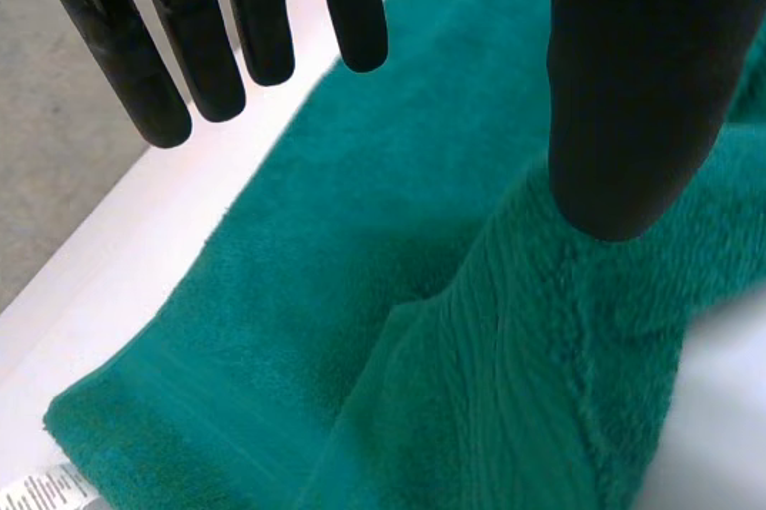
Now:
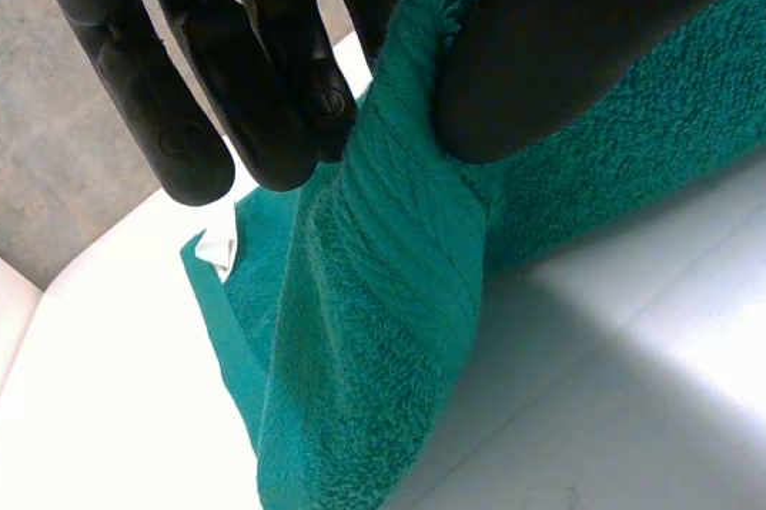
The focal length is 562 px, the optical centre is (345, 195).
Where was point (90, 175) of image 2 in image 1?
out of view
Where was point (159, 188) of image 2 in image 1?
[18, 294]
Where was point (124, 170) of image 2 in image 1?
out of view
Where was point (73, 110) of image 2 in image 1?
out of view
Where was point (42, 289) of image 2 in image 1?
out of view
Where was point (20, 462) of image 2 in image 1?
out of view
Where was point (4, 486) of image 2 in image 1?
out of view
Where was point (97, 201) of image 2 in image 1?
out of view
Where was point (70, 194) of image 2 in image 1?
out of view
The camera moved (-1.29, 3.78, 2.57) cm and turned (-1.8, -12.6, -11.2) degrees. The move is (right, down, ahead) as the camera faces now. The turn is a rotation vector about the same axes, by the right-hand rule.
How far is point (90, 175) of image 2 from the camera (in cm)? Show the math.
In image 1: out of view, so can't triangulate
Depth: about 62.3 cm
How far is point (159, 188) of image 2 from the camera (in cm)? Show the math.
In image 1: (18, 294)
Lens distortion: small
Corrected for the turn = (18, 294) rotated by (1.8, 12.6, 11.2) degrees = (157, 220)
Shift in y = 220 - 188 = 32 px
Pixels from centre = 220 - 195 = 25 px
Depth = (focal length * move down - pixels from centre * move ahead) / shift = (562 * 3.78 - 25 * 2.57) / 32 = (2124.36 - 64.25) / 32 = 2060.11 / 32 = 64.4 cm
